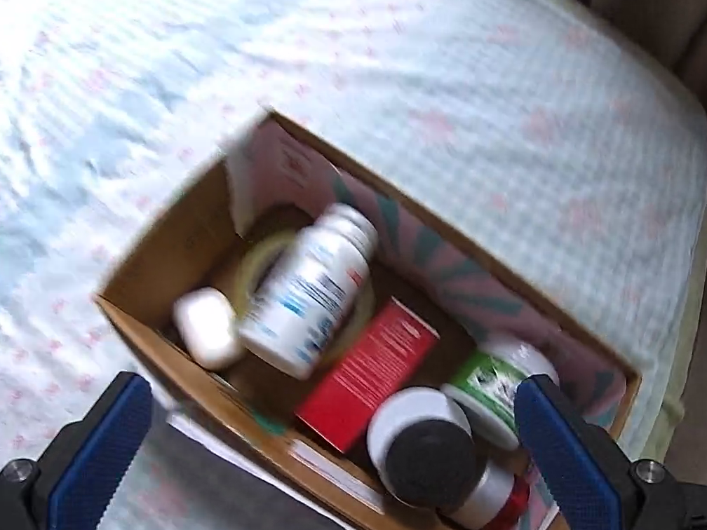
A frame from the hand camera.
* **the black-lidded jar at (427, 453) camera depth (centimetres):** 22.9
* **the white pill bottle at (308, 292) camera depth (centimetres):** 24.8
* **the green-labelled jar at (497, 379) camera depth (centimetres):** 25.1
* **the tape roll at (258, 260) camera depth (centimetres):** 29.9
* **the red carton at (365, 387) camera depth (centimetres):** 27.3
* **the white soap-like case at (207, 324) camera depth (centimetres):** 29.6
